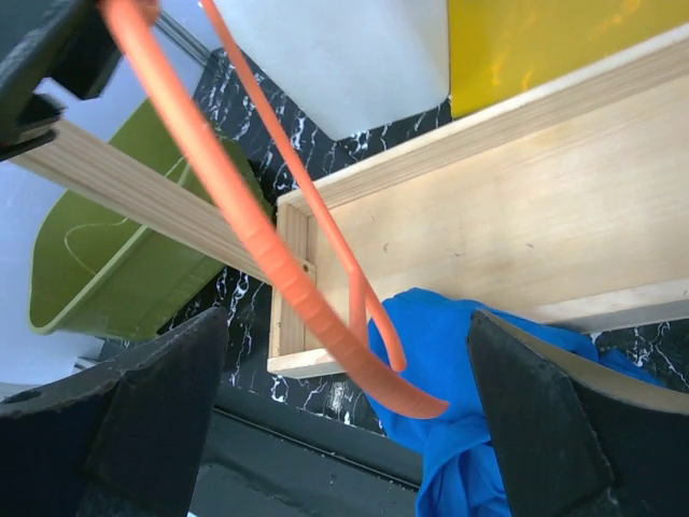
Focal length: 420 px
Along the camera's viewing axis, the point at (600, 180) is 15.6 inches out.
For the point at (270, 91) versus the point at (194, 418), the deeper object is the point at (270, 91).
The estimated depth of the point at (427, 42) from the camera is 19.6 inches.
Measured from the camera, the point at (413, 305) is 15.0 inches away.
